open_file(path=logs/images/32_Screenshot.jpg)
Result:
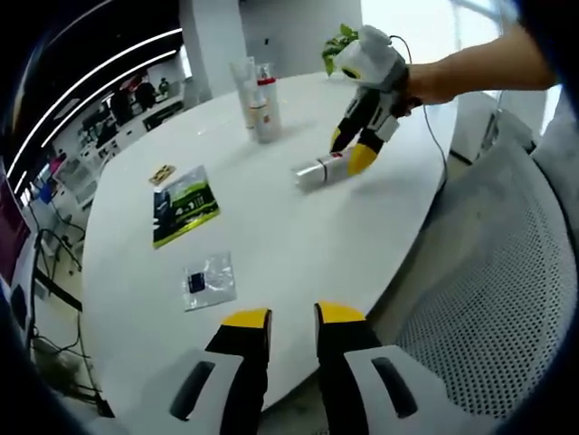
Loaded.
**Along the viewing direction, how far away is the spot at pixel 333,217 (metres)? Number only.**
0.229

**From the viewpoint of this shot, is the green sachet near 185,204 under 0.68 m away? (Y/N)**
Y

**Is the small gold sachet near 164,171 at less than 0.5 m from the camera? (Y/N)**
Y

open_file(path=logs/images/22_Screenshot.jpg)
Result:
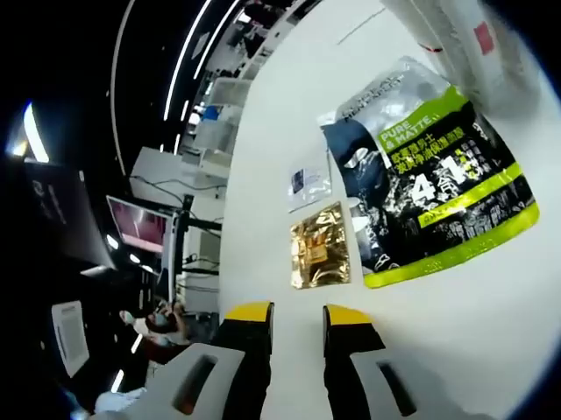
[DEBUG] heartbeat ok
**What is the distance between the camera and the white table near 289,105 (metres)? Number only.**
0.265

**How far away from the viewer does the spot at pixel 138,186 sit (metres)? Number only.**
3.103

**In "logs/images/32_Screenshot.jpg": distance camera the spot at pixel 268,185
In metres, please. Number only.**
0.283

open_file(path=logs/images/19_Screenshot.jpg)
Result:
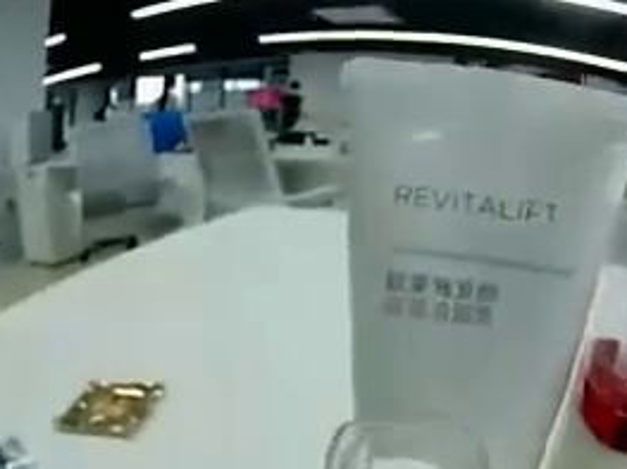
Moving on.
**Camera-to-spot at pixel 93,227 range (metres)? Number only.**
2.311

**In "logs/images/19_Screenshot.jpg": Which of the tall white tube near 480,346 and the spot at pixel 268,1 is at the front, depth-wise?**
tall white tube near 480,346

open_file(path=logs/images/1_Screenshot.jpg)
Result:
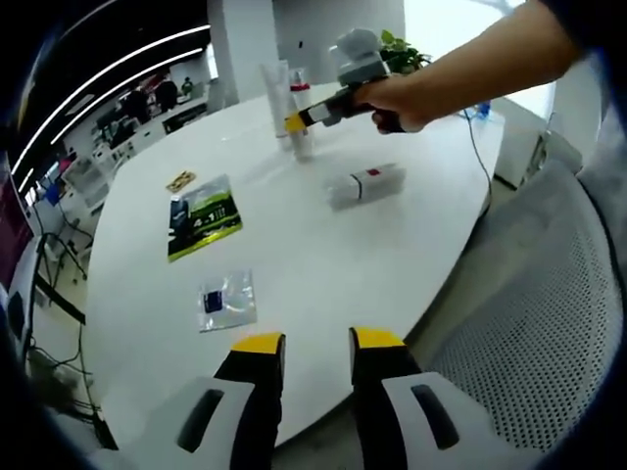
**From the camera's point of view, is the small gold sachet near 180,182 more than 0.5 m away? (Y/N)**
N

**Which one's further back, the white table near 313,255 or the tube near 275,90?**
tube

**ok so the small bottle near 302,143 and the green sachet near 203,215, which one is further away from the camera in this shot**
small bottle

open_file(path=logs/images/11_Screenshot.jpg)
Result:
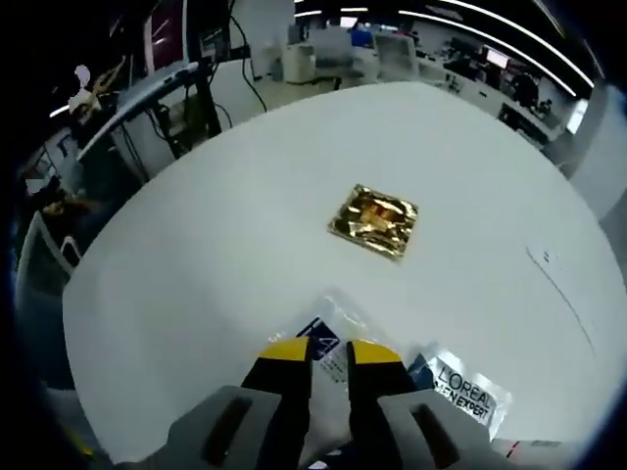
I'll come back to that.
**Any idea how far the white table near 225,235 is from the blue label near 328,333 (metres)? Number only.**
0.119

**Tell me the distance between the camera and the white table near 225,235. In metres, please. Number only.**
0.167

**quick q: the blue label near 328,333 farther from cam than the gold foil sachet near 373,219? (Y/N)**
N

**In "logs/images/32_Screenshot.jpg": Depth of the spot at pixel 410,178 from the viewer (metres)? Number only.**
0.266

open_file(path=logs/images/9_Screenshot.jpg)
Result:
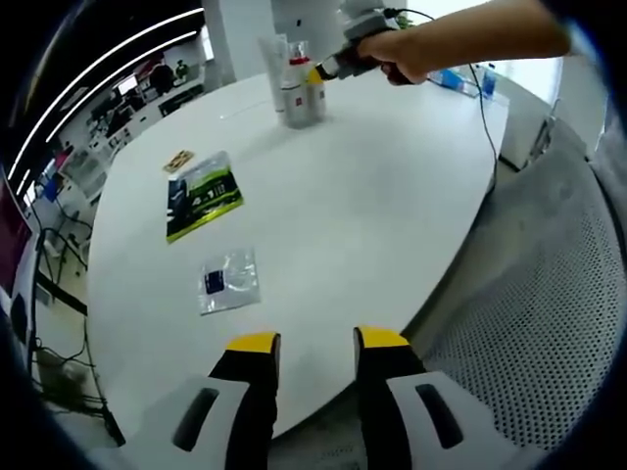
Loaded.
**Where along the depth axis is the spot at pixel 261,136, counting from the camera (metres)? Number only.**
0.342

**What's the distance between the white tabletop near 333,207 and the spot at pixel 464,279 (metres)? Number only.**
0.160

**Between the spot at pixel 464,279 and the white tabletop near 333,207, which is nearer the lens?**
spot at pixel 464,279

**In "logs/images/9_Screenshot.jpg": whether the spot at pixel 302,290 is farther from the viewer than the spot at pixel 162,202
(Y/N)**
N

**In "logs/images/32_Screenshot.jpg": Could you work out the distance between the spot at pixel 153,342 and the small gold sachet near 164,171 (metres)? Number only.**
0.366

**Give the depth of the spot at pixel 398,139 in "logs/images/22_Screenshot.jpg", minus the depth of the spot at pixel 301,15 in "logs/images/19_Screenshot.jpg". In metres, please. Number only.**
-4.820

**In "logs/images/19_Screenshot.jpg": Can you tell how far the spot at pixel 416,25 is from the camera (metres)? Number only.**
4.698

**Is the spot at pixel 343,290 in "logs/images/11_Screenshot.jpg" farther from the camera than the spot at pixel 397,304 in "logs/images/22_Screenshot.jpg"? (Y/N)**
Y

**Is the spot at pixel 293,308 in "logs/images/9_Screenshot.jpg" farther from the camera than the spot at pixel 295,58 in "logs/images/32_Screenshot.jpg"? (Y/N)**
N

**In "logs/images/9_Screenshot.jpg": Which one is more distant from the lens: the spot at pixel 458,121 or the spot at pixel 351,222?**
spot at pixel 458,121

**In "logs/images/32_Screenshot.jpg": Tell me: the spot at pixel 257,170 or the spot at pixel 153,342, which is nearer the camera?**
spot at pixel 153,342

